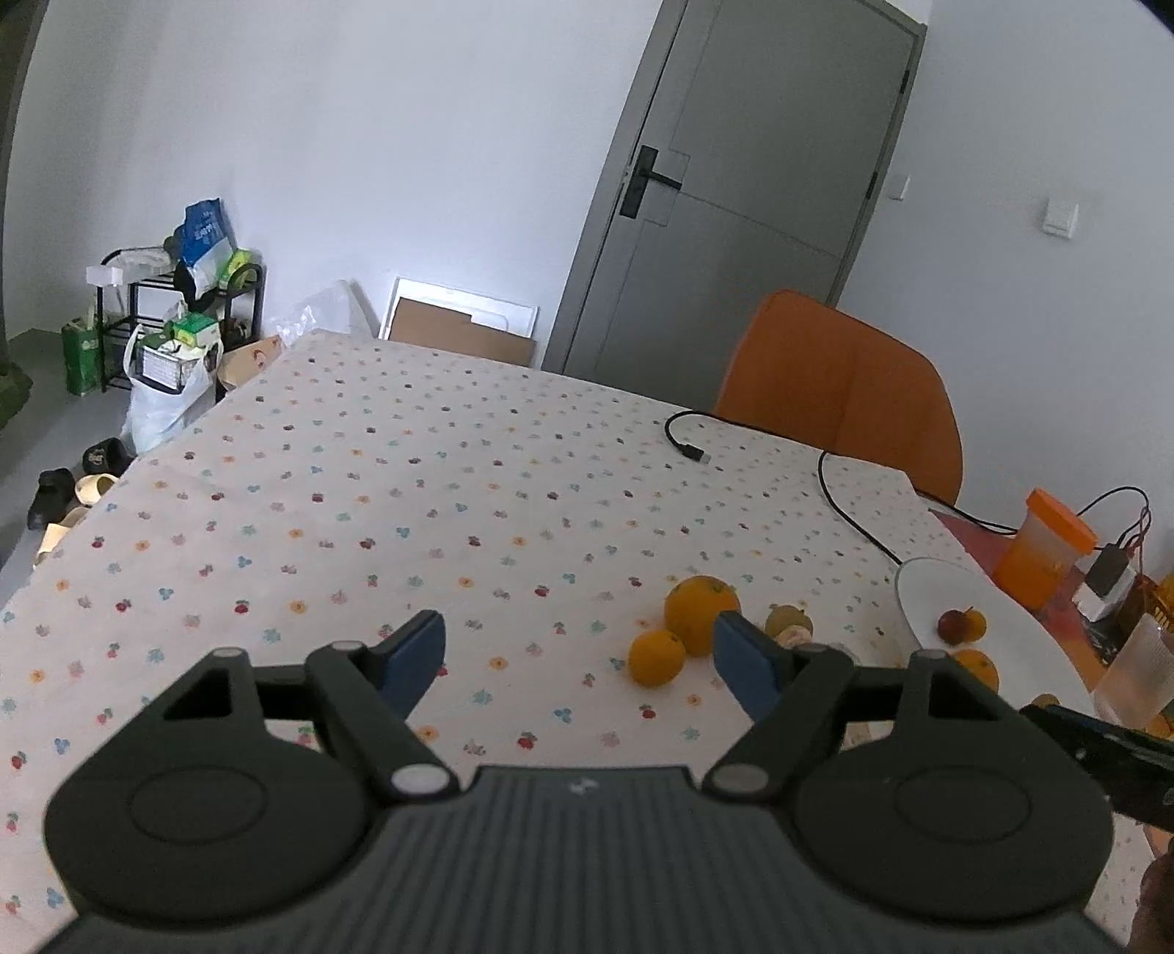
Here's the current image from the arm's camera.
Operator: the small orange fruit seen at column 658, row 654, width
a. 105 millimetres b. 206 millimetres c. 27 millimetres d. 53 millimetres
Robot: c
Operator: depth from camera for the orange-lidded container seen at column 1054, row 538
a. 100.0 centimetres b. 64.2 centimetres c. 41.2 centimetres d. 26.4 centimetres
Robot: c
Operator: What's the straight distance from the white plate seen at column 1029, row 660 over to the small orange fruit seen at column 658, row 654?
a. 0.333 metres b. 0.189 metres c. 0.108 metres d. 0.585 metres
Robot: a
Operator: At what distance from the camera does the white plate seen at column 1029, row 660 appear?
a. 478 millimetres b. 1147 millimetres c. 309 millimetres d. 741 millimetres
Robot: c
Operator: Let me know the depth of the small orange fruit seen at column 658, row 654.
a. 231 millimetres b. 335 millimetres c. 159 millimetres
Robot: a
